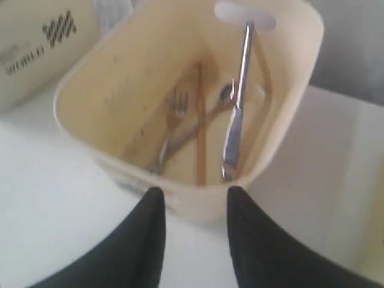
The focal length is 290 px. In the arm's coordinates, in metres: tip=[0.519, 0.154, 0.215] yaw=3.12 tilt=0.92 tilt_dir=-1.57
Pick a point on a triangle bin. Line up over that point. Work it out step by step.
Triangle bin: pixel (132, 72)
Going straight down, the gripper lands at: (190, 276)
Offset right in the image ≈ -0.064 m
Offset up in the image ≈ 0.184 m
Image right, in the arm's axes = (cos(yaw), sin(yaw)) = (cos(3.12), sin(3.12)) = (-1.000, 0.022)
Image up, in the arm's axes = (-sin(yaw), cos(yaw)) = (-0.022, -1.000)
Move = offset right · image right + offset up · image up = -0.064 · (-1.000, 0.022) + 0.184 · (-0.022, -1.000) = (0.060, -0.185) m
New position = tip + move = (0.519, 0.154) + (0.060, -0.185) = (0.579, -0.031) m
Length of the move = √(0.060² + (-0.185)²) = 0.194 m
Already lined up (within 0.02 m)? 0.194 ≥ 0.02, so no
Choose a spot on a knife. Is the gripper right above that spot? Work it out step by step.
Knife: pixel (237, 114)
Going straight down, the gripper lands at: (190, 276)
Offset right in the image ≈ 0.063 m
Offset up in the image ≈ 0.198 m
Image right, in the arm's axes = (cos(yaw), sin(yaw)) = (cos(3.12), sin(3.12)) = (-1.000, 0.022)
Image up, in the arm's axes = (-sin(yaw), cos(yaw)) = (-0.022, -1.000)
Move = offset right · image right + offset up · image up = 0.063 · (-1.000, 0.022) + 0.198 · (-0.022, -1.000) = (-0.067, -0.197) m
New position = tip + move = (0.519, 0.154) + (-0.067, -0.197) = (0.452, -0.043) m
Length of the move = √((-0.067)² + (-0.197)²) = 0.208 m
Lined up (within 0.02 m)? 0.208 ≥ 0.02, so no
